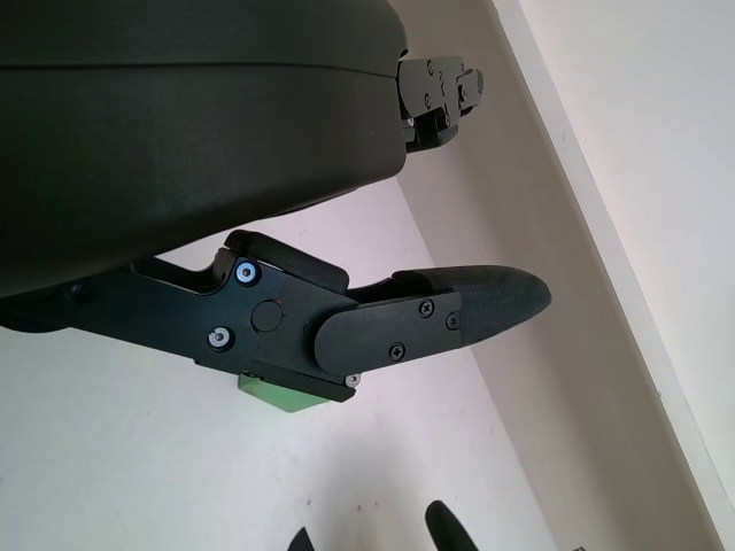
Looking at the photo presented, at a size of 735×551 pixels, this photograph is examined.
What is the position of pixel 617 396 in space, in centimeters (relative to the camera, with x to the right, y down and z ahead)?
(33.3, 16.6, 59.4)

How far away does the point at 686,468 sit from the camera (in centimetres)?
57.8

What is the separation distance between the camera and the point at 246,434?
0.239 m

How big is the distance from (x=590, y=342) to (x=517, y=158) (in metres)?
0.260

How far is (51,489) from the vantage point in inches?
6.24

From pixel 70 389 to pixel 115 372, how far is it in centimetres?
2.0

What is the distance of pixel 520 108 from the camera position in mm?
561

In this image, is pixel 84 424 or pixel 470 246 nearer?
pixel 84 424

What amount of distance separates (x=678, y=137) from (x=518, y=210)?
0.201m

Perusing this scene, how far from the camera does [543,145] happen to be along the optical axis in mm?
560

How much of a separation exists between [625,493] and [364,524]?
503mm

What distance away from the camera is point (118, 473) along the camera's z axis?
0.180 m

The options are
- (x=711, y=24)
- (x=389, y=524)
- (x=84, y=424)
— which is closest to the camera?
(x=84, y=424)

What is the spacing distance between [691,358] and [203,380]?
608mm

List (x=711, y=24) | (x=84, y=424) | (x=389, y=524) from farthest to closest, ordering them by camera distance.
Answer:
(x=711, y=24) → (x=389, y=524) → (x=84, y=424)

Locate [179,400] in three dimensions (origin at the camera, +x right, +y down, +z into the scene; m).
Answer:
(-0.090, 0.062, 0.215)

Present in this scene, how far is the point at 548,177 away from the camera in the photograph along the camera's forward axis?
22.32 inches

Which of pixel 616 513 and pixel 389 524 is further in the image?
pixel 616 513

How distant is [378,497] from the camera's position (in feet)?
1.045

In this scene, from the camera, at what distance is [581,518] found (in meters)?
0.641

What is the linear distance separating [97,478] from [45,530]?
23 millimetres

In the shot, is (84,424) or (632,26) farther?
(632,26)

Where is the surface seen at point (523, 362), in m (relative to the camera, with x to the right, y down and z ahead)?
(0.217, 0.126, 0.623)
